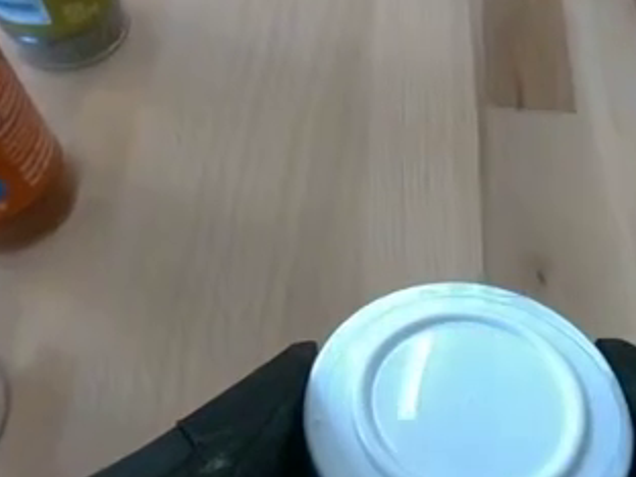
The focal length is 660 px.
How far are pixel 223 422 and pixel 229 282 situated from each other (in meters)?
0.144

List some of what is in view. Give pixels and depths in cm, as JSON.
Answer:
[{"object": "white-capped jar", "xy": [463, 422], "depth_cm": 8.3}]

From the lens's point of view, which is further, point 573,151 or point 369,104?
point 573,151

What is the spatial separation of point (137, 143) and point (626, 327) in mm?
199

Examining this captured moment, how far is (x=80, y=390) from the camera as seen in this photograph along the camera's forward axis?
0.203 meters

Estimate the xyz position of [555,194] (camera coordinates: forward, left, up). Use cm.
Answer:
(28.0, -10.4, 1.9)

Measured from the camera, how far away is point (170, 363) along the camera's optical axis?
20.6cm

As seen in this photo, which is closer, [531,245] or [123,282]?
[123,282]

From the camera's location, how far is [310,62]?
0.265 metres

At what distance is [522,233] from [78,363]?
0.175 metres

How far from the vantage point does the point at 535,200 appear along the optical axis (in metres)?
0.279

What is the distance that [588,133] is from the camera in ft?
0.970

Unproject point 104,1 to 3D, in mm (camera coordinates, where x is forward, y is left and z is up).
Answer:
(258, 78, 88)

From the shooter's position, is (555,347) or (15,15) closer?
(555,347)

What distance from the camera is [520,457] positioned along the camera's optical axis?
79 millimetres

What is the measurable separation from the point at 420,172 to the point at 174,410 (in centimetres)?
11.5

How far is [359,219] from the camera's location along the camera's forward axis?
8.97 inches

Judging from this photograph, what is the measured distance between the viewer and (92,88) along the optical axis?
26.2 centimetres
